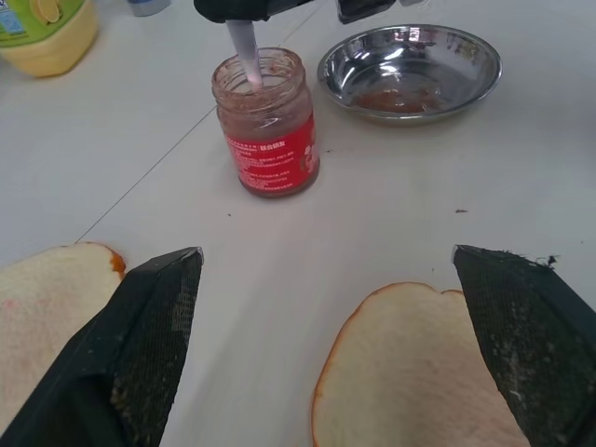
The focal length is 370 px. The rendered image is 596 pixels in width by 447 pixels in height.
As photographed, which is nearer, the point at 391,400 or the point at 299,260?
the point at 391,400

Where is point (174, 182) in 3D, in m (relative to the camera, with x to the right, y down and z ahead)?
(-0.093, -0.032, 0.273)

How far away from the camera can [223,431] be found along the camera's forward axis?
0.527ft

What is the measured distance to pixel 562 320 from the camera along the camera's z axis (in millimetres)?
62

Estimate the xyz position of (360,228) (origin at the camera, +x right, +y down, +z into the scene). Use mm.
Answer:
(38, 2, 223)

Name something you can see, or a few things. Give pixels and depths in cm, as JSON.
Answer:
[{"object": "spoon", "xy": [244, 50], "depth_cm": 19.9}, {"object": "shallow metal dish", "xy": [410, 70], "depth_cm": 31.5}]

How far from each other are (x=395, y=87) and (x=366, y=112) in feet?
0.20

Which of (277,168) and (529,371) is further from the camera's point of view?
(277,168)

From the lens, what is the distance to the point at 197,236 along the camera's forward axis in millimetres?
237

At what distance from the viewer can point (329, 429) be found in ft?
0.48

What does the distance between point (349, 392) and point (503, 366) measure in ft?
0.29

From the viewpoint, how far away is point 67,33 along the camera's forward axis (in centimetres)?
40.2

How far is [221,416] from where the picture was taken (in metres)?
0.17

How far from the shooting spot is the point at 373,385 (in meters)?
0.15

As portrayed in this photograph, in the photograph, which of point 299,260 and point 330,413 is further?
point 299,260

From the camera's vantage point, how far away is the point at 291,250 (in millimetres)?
220

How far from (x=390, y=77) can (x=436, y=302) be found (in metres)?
0.22

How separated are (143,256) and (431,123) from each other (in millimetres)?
224
